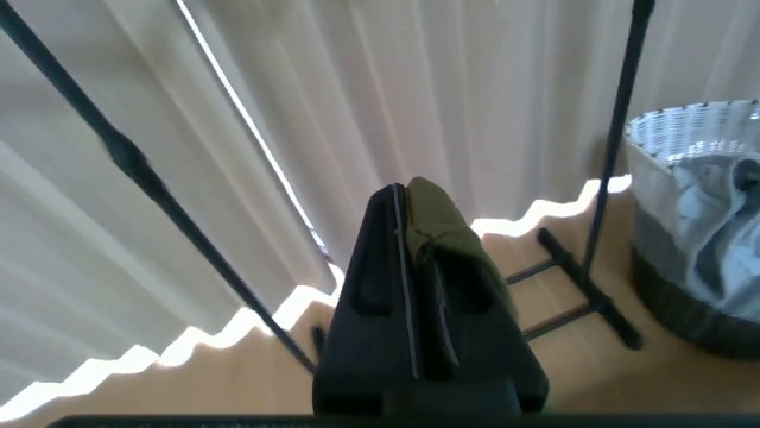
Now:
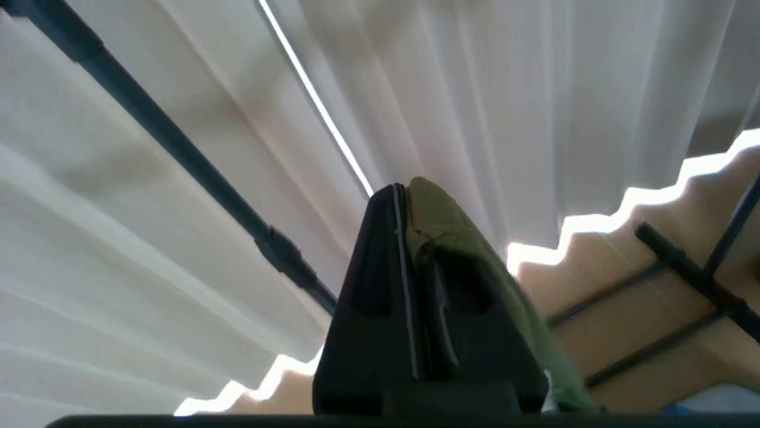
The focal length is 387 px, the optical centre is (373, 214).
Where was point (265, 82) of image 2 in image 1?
[161, 32]
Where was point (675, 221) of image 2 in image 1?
[574, 231]
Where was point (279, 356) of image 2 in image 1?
[190, 327]
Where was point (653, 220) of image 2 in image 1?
[553, 228]
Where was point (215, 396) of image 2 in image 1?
[118, 357]
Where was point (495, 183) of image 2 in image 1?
[399, 169]
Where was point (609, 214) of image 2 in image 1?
[514, 220]
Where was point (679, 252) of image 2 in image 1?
[567, 254]
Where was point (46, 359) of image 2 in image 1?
out of view
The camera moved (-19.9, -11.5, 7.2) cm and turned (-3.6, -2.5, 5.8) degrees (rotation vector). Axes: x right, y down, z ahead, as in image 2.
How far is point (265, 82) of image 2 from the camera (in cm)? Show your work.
Same point in image 1: (161, 32)
Lens distortion: small
Corrected for the turn = (161, 32) rotated by (3.6, 2.5, -5.8) degrees = (158, 28)
Disparity in x = 158 - 265 = -107 px
Pixels from centre = 158 - 373 = -215 px
Depth = (focal length * move right - pixels from centre * move ahead) / disparity = (387 * (-19.9) - (-215) * 7.2) / (-107) = (-7701.3 - (-1548)) / (-107) = -6153.3 / (-107) = 57.5 cm
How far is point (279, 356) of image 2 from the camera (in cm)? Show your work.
Same point in image 1: (190, 327)
Lens distortion: small
Corrected for the turn = (190, 327) rotated by (3.6, 2.5, -5.8) degrees = (224, 316)
Disparity in x = 224 - 279 = -55 px
Pixels from centre = 224 - 373 = -149 px
Depth = (focal length * move right - pixels from centre * move ahead) / disparity = (387 * (-19.9) - (-149) * 7.2) / (-55) = (-7701.3 - (-1072.8)) / (-55) = -6628.5 / (-55) = 120.5 cm
